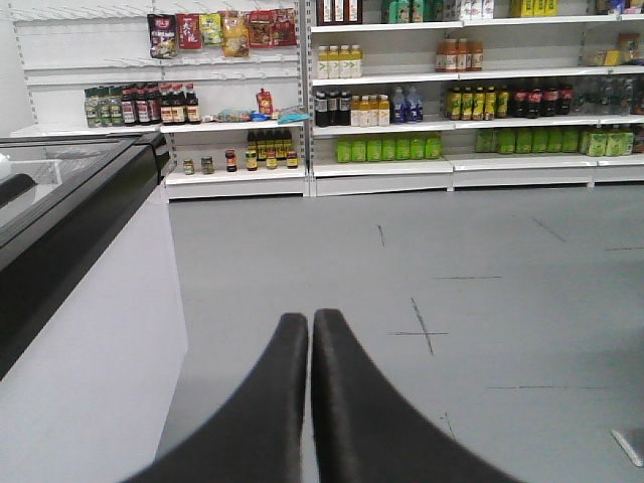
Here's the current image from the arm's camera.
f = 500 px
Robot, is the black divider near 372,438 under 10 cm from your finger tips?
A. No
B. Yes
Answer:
B
